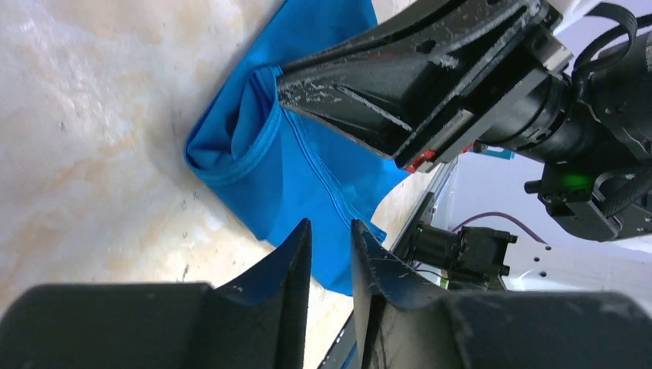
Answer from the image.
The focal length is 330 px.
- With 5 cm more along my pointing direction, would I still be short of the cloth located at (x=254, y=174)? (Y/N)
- N.
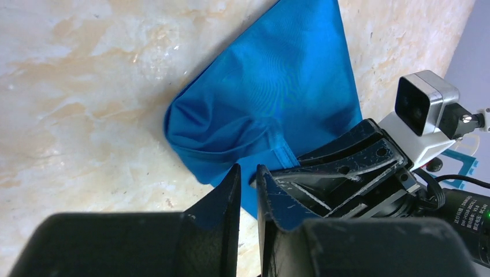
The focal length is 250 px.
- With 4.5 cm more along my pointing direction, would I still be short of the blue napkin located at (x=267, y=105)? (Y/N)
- Y.
